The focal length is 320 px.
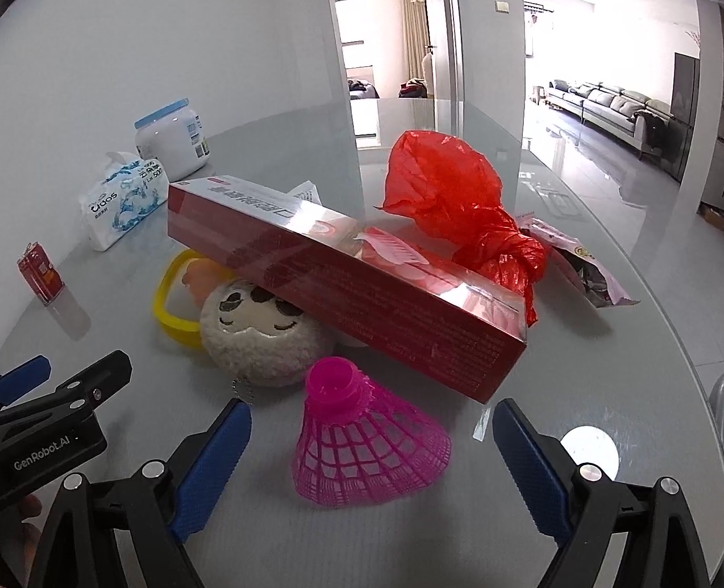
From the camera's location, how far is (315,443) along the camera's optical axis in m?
0.099

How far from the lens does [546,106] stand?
4.666 m

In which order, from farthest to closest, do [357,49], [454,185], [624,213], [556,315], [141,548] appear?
[357,49] > [624,213] > [454,185] > [556,315] > [141,548]

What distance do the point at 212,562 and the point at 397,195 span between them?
0.262 meters

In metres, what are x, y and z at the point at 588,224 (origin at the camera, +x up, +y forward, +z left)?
(0.076, 0.261, -0.229)

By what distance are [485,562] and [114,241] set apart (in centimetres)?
56.6

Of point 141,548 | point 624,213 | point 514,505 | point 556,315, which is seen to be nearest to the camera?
point 141,548

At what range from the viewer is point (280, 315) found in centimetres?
15.5

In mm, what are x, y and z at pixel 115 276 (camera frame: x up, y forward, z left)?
(31, 312, 306)

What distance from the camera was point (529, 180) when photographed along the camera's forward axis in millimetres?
344

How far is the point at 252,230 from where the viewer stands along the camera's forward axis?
5.84 inches

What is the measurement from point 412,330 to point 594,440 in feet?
0.376

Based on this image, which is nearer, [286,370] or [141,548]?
[141,548]

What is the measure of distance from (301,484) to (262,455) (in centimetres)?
3.6

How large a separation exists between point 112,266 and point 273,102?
63.55 inches

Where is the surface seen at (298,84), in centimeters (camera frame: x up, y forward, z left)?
(142.5, 180.3, 43.3)

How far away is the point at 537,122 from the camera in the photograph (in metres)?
3.634

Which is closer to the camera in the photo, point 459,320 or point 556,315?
point 459,320

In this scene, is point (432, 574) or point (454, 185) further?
point (454, 185)

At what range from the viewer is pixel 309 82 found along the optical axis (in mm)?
1816

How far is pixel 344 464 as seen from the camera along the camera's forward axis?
10.0cm

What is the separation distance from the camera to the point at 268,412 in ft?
0.526

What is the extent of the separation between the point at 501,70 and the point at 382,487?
2341mm
